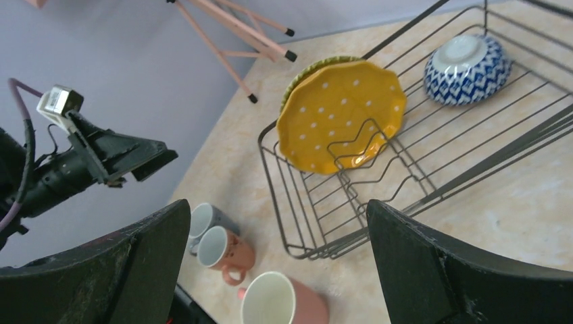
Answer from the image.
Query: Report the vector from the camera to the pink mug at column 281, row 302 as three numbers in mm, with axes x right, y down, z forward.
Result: (-7, 188, 395)
